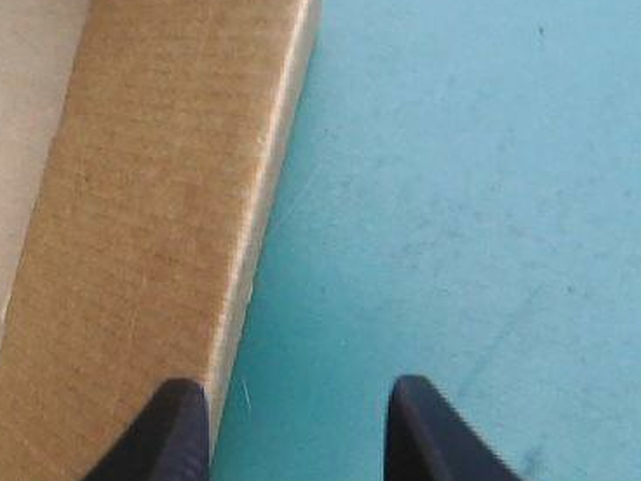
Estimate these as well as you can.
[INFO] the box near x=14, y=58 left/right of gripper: Left.
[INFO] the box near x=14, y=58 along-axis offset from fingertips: 18 cm.
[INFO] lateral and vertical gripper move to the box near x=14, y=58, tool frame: 9 cm to the left, 2 cm up.
